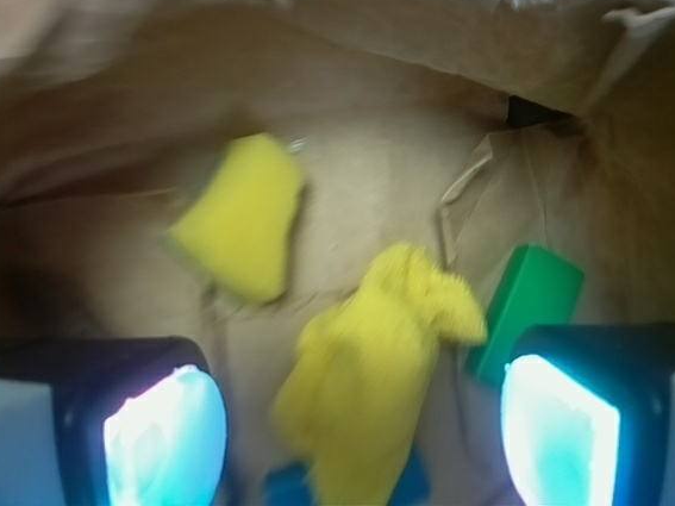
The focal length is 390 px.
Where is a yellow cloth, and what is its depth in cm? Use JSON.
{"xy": [349, 401], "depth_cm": 12.6}
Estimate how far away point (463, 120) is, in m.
0.18
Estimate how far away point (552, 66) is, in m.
0.10
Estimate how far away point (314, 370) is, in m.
0.14
